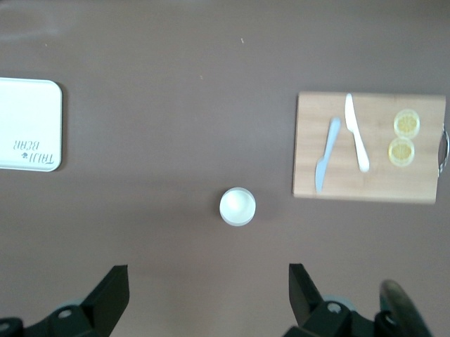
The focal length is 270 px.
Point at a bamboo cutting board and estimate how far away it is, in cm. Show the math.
Position in the image: (388, 182)
Edge pixels: (366, 199), (371, 94)
Apparent span = √((371 − 366)² + (199 − 94)²) = 105 px
Real span ≈ 24.2 cm
Depth = focal length × real span / apparent span = 270 × 24.2 / 105 = 62.2 cm
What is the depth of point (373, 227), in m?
0.642
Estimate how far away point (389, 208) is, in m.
0.637
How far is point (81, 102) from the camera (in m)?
0.653
